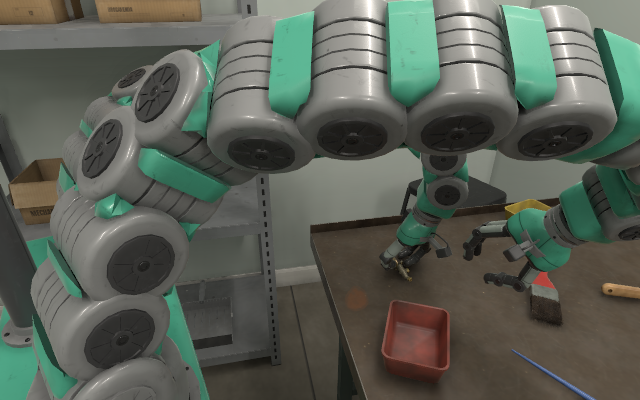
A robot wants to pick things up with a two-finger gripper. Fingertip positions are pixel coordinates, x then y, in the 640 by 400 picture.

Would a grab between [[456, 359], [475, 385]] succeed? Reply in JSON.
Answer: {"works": false, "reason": "finger_hits_object"}

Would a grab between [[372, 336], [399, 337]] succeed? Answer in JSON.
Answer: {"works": true}

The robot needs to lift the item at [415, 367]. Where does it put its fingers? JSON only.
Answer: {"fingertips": [[429, 349], [458, 354]]}

